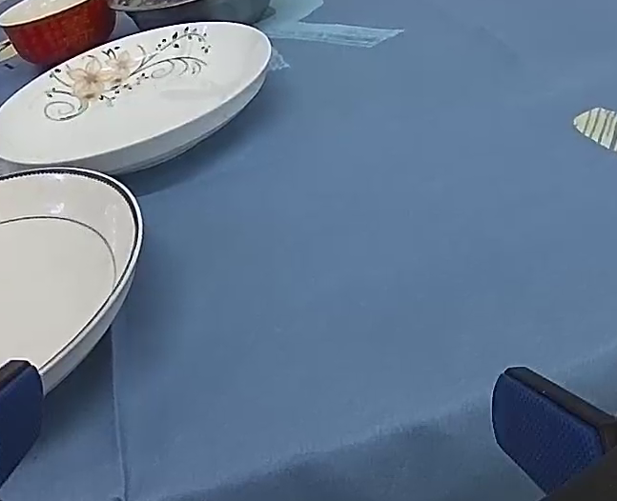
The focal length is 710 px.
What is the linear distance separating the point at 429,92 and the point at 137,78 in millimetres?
205

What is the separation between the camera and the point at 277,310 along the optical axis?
0.266 metres

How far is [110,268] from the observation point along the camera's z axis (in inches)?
11.44

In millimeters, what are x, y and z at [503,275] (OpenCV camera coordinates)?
(72, 10, 255)

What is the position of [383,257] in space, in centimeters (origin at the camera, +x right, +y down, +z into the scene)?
(2.9, 0.3, 27.7)

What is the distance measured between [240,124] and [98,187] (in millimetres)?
108

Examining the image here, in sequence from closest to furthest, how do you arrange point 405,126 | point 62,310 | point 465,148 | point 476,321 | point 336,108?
point 476,321, point 62,310, point 465,148, point 405,126, point 336,108

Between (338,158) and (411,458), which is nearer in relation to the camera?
(411,458)

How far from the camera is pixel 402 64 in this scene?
41.5 cm

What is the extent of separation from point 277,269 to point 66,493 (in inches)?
4.80

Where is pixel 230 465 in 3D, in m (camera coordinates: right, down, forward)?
(-0.024, 0.067, 0.212)

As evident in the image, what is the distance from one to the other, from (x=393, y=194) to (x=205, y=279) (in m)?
0.089

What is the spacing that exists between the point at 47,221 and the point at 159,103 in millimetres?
138

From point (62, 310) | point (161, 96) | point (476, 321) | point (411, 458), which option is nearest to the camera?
point (411, 458)

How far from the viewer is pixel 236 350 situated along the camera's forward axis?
253 millimetres

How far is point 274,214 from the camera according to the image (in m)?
0.317

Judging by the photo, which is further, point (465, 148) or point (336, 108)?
point (336, 108)

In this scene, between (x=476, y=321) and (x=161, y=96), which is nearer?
(x=476, y=321)

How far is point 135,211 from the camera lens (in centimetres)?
28.5

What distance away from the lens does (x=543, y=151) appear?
0.312 meters

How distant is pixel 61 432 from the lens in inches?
9.26

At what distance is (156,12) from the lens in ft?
1.587

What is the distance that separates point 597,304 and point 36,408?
184 millimetres
